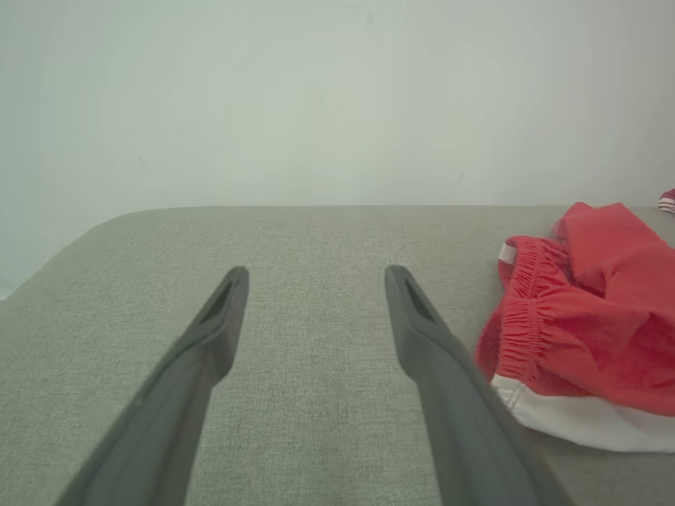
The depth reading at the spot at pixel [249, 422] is 7.9 in.
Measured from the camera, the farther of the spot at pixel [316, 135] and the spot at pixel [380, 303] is the spot at pixel [316, 135].
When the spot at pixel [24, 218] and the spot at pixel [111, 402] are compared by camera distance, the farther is the spot at pixel [24, 218].
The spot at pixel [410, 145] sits 23.9 in from the camera.
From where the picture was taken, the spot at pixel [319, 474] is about 7.2 in away.
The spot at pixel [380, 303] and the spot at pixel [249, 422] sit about 5.3 in from each other.
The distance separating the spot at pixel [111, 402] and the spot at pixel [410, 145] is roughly 22.0 in.
